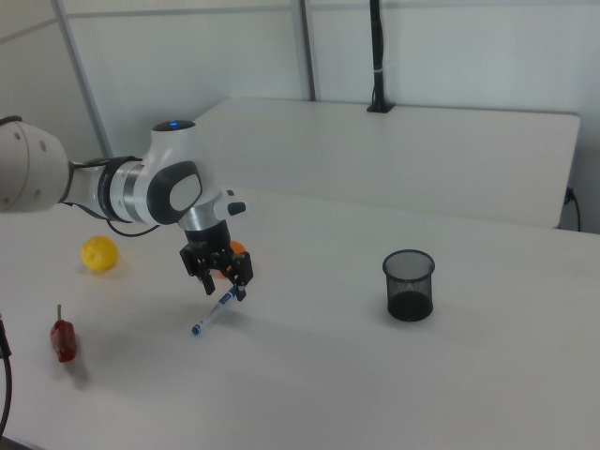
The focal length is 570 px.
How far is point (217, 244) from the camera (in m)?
0.994
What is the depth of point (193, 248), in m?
1.000
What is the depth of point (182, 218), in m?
0.958
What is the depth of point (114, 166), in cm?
87.9
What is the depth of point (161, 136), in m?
0.878
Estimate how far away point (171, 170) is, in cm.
85.5
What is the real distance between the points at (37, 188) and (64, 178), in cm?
3.9
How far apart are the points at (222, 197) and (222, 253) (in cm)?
10.7
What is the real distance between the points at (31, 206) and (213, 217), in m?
0.346
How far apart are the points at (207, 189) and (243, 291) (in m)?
0.219
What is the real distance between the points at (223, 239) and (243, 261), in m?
0.051
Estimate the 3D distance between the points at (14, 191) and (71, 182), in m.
0.206
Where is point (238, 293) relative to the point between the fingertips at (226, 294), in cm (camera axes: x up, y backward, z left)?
0.6, 3.5, -2.7
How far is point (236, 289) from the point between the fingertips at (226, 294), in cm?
5.1
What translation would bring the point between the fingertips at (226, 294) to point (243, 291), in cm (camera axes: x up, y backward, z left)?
1.1, 3.5, -3.6
